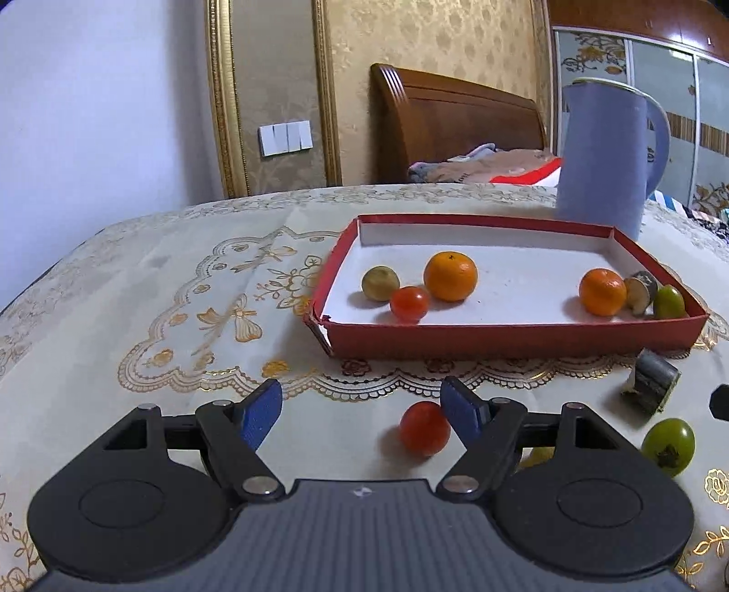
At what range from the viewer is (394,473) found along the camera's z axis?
0.146m

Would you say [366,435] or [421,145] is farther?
[421,145]

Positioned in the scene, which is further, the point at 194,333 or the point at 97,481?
the point at 194,333

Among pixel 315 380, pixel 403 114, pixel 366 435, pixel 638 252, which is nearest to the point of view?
pixel 366 435

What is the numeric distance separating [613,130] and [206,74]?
884 millimetres

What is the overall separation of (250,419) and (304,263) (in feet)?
0.834

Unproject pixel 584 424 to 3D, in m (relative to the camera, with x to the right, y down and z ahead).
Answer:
(0.065, 0.035, 0.079)

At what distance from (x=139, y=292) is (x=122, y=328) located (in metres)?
0.073

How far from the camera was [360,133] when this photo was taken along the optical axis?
1119mm

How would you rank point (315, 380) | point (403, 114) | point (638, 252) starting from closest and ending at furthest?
point (315, 380), point (638, 252), point (403, 114)

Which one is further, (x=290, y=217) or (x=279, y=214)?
(x=279, y=214)

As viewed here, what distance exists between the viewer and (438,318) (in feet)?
0.817

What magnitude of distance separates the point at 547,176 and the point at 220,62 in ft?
4.453

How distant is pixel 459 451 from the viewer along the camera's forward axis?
0.151 metres

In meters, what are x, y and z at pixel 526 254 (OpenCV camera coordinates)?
(0.175, -0.051, 0.329)

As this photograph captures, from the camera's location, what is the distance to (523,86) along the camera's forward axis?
193.4 cm

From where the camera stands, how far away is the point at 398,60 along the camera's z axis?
111.9 cm

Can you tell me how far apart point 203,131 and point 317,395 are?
2.872 feet

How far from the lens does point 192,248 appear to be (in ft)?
1.348

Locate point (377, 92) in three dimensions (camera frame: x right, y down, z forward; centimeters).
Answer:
(6.3, -78.8, 110.1)

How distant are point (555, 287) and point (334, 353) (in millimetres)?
209

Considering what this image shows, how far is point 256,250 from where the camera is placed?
1.267ft

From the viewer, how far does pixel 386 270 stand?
0.260 meters
